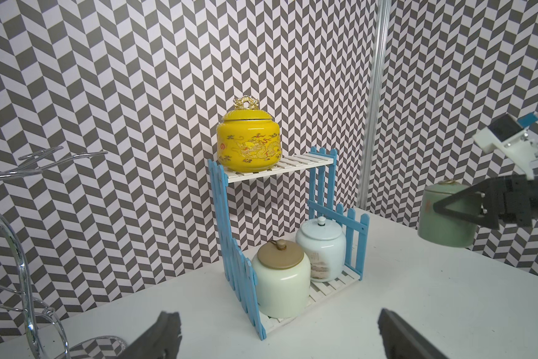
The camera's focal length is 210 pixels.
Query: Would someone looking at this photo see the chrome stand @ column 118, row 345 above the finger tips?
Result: no
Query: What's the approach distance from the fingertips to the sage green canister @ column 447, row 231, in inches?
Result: ~8.7 inches
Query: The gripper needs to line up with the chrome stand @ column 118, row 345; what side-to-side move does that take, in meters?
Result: left: 0.278 meters
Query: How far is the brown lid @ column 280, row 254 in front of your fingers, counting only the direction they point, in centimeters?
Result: ~27.1 centimeters
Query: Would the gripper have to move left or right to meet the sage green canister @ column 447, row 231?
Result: right
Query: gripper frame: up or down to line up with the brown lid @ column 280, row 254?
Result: down
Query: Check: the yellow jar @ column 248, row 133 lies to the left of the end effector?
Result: yes
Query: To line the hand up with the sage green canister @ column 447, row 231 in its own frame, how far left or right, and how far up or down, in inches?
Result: right: 11.6 inches, down: 4.3 inches
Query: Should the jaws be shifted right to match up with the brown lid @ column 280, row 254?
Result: yes
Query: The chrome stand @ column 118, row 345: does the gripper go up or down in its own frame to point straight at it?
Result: down
